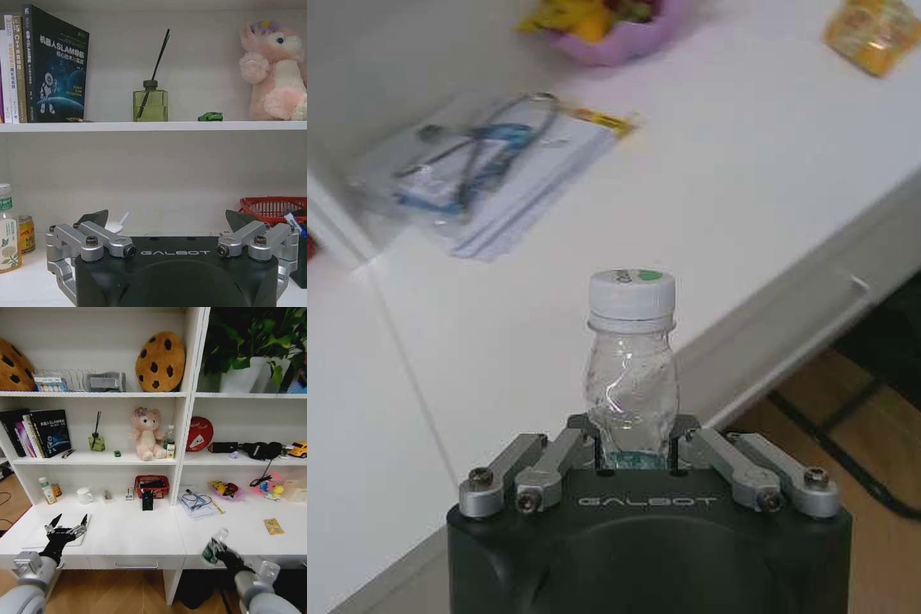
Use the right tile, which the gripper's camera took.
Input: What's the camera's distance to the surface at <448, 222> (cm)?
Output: Approx. 51.4 cm
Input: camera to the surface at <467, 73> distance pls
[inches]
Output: Approx. 27.6 in
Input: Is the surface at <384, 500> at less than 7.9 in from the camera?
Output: No
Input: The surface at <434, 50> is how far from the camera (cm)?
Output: Approx. 66.5 cm
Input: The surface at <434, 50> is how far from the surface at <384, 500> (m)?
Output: Approx. 0.585 m
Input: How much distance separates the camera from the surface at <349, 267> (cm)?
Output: Approx. 53.8 cm
